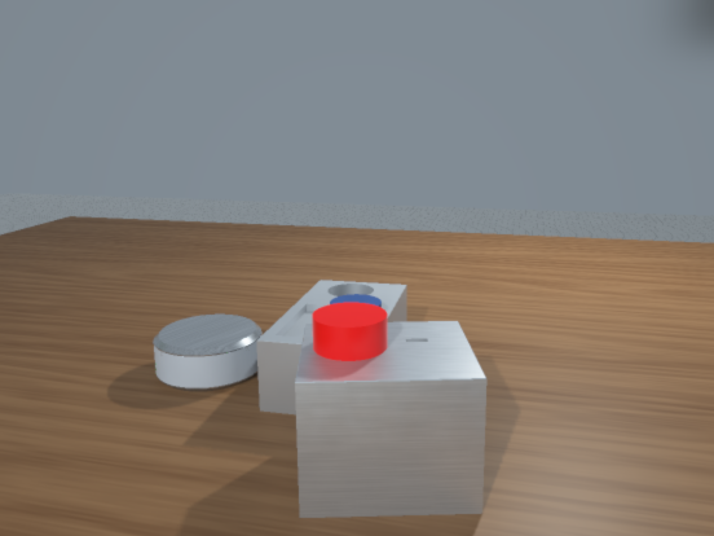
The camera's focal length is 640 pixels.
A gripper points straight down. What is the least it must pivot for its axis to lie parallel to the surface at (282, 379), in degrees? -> 0
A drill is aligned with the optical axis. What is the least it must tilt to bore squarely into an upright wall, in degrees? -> 15
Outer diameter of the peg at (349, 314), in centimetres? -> 4.3
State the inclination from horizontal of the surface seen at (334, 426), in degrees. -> 90
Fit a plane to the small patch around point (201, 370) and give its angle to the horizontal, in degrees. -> 90
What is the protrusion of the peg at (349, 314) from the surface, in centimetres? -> 1.9
